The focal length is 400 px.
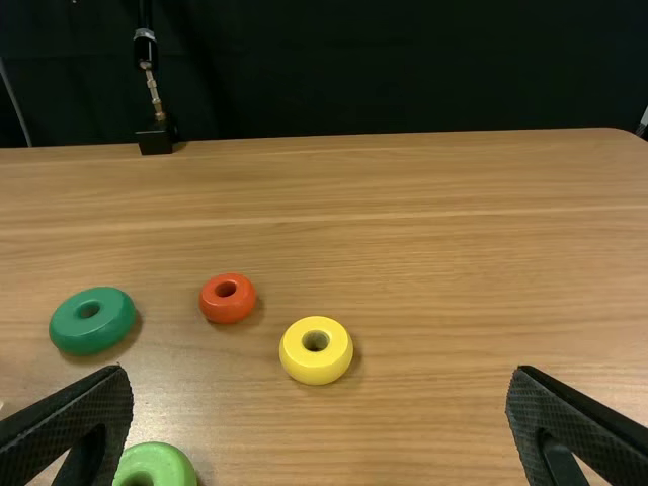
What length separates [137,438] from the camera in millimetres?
231

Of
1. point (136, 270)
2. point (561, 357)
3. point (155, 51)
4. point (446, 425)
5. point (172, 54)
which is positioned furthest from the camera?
point (172, 54)

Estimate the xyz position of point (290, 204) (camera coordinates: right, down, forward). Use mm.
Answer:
(-31, -46, 443)

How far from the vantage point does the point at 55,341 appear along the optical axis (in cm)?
27.8

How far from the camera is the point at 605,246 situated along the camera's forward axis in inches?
14.23

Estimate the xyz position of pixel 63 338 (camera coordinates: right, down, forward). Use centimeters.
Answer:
(-17.9, 6.6, 27.3)

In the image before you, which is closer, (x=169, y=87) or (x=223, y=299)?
(x=223, y=299)

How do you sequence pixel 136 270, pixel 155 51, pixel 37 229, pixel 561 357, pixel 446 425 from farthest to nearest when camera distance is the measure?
pixel 155 51
pixel 37 229
pixel 136 270
pixel 561 357
pixel 446 425

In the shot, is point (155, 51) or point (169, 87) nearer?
point (155, 51)

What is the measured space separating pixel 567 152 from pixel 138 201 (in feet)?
1.83

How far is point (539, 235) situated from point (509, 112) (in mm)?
345

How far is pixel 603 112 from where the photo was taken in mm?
633

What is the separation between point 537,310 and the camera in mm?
302

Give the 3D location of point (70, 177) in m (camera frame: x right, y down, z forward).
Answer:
(-0.327, -0.089, 0.516)

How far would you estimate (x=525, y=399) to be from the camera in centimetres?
8.6

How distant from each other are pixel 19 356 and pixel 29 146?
0.50 meters

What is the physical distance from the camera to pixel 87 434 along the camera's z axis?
7.9cm

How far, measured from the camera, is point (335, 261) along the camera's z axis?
0.36 metres

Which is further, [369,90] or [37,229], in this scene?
[369,90]

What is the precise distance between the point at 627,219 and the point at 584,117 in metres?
0.33

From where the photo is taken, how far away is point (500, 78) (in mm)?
607

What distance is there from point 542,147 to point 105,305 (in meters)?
0.56

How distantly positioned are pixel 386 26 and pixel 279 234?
1.249 feet
